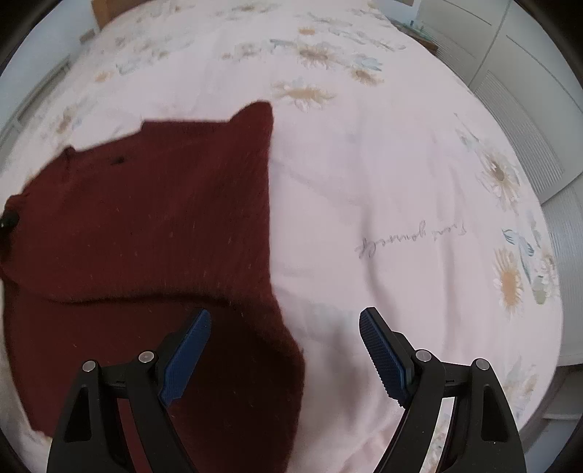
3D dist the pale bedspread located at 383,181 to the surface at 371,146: 4.7 cm
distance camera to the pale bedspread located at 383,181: 20.1 cm
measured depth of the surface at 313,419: 13.8 cm
